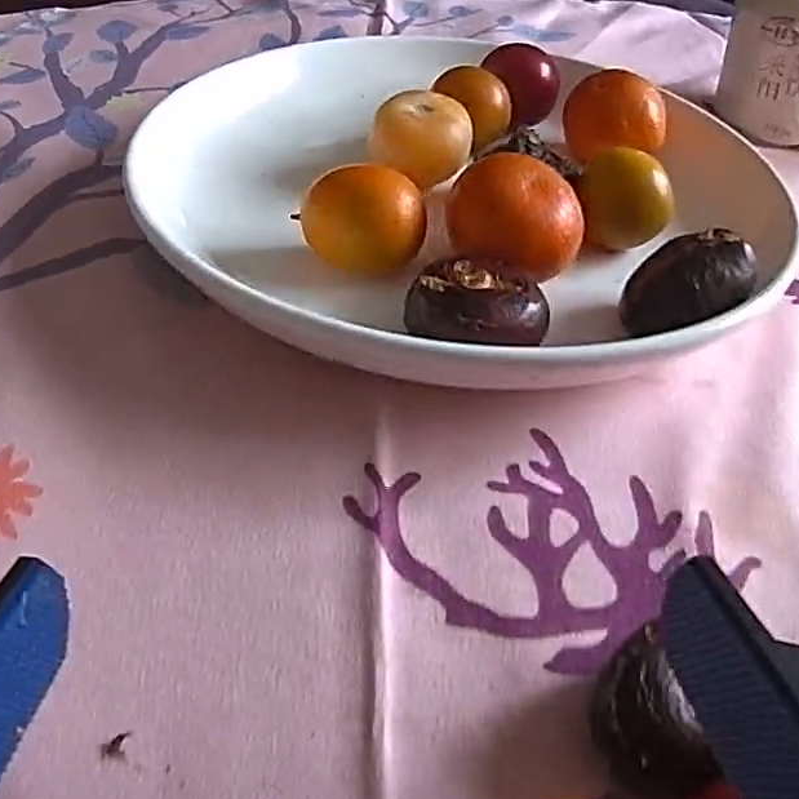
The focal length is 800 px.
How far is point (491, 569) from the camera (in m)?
0.19
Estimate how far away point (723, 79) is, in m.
0.40
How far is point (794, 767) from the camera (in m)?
0.07
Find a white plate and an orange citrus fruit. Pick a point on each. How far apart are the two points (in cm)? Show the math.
White plate: at (227, 154), depth ≈ 31.9 cm
Orange citrus fruit: at (514, 212), depth ≈ 24.3 cm
Offset in the image plane ≈ 11.0 cm
Depth offset = 31.9 − 24.3 = 7.6 cm
Straight-line distance = √(offset in the image plane² + depth offset²) = √(11.0² + 7.6²) = 13.4 cm
